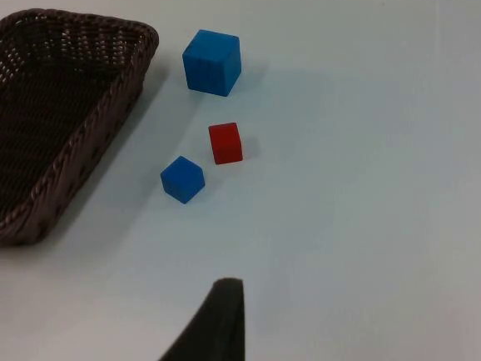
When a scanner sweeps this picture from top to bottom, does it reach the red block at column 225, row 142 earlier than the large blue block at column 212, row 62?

no

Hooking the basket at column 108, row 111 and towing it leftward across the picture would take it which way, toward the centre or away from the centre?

away from the centre

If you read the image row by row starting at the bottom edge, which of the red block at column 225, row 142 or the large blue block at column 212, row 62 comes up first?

the red block

